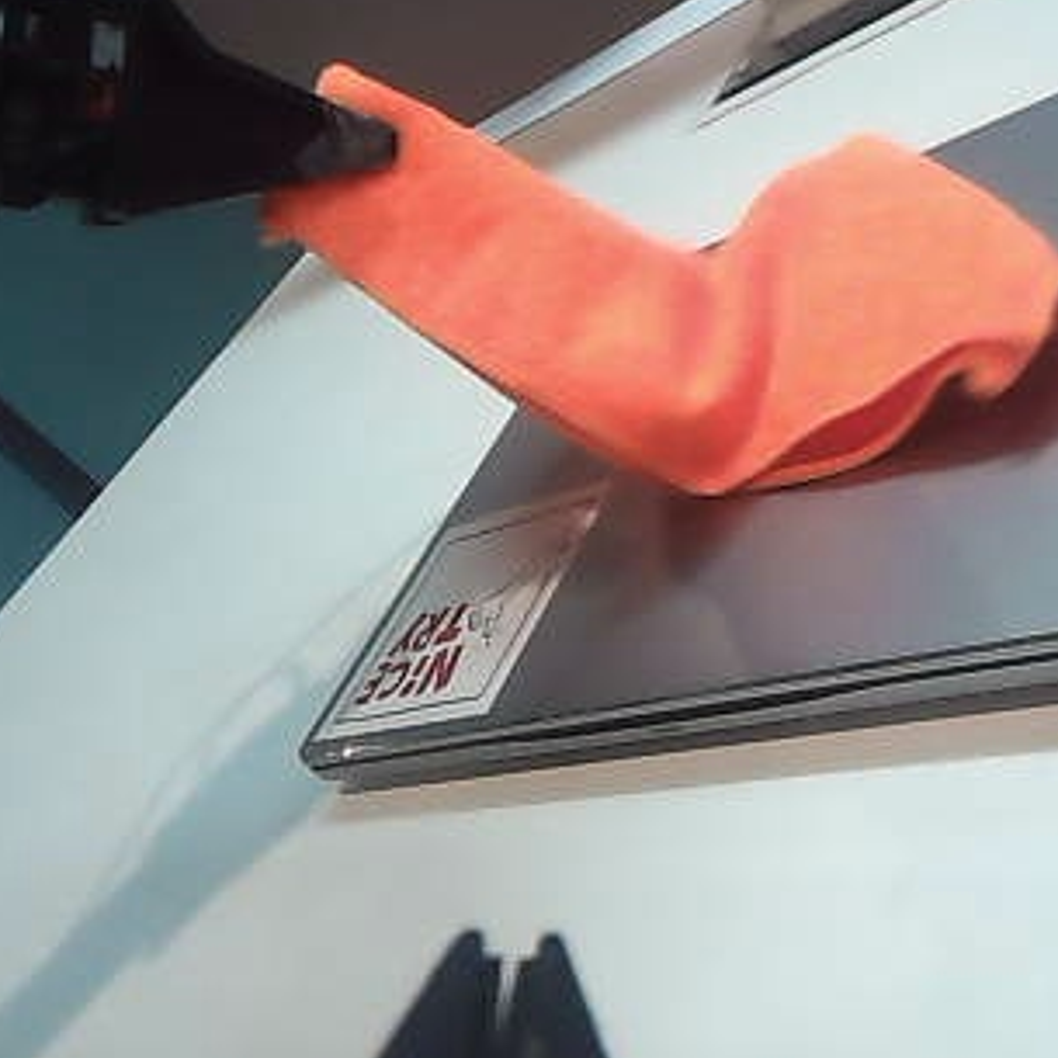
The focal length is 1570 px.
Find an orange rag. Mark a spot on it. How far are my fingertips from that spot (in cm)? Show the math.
Where the fingertips would meet: pixel (514, 1001), depth ~ 9.6 cm
Orange rag: pixel (761, 359), depth ~ 43.4 cm
Ahead = object depth - fingertip depth = 43.4 - 9.6 = 33.8 cm
Right of the fingertips ~ 3.6 cm
Down from the fingertips ~ -4.5 cm
Distance = sqrt(ahead**2 + right**2 + down**2) = sqrt(33.8**2 + 3.6**2 + (-4.5)**2) = 34.3 cm
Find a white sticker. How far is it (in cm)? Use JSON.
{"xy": [445, 650], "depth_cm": 48.4}
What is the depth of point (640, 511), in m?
0.467
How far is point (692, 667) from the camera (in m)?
0.386
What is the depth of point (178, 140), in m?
0.403
